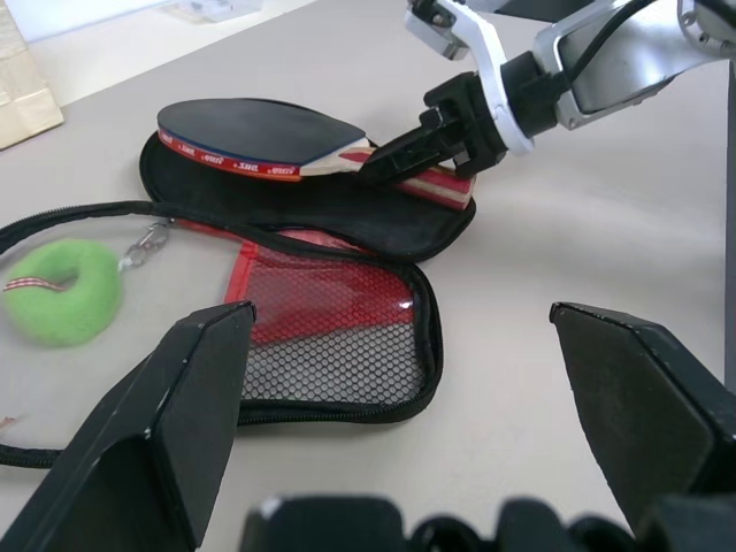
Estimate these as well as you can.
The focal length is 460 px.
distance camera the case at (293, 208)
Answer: ~32.3 centimeters
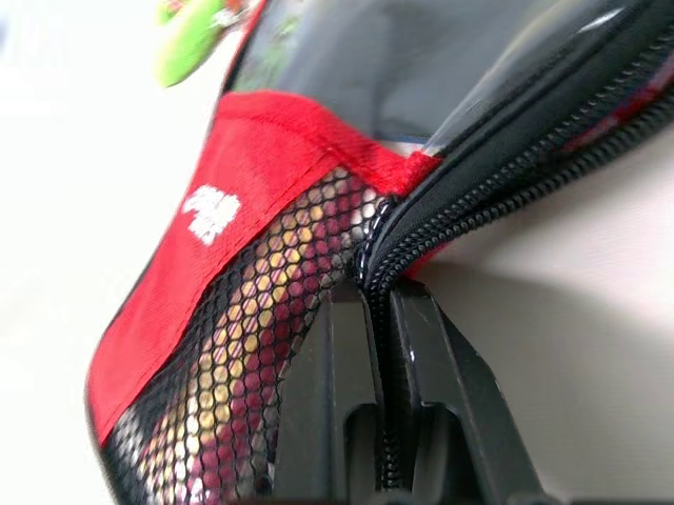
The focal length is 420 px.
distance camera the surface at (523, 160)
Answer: ~6.8 centimeters
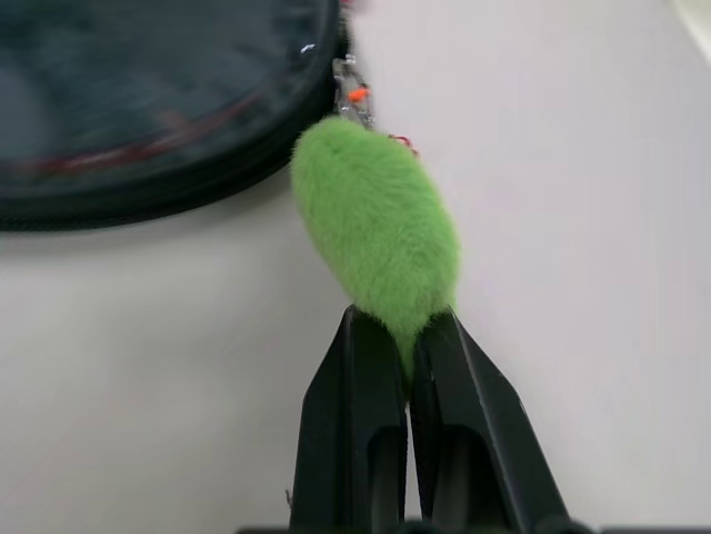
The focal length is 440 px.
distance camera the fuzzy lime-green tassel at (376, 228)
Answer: ~8.0 centimeters
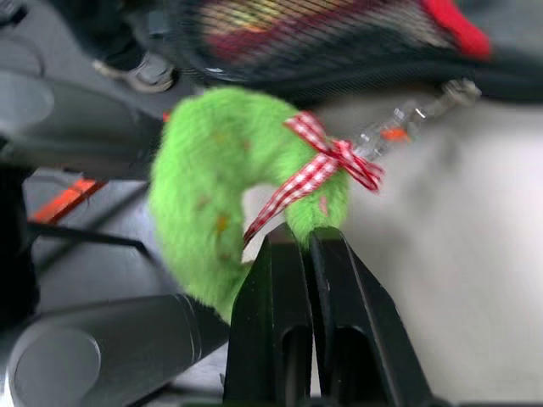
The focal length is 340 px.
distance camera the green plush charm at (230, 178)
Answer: ~9.8 centimeters
